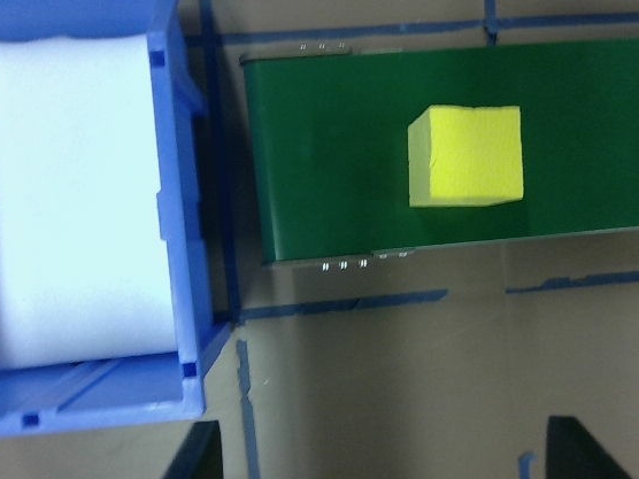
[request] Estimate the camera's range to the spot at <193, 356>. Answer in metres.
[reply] 0.317
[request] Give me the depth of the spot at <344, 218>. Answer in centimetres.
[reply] 39.1
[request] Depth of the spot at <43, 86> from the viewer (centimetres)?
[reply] 42.0
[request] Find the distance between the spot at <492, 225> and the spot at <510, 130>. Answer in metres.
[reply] 0.085
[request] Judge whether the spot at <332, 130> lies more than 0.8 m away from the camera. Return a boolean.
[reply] False
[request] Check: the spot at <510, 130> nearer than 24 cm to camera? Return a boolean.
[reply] False
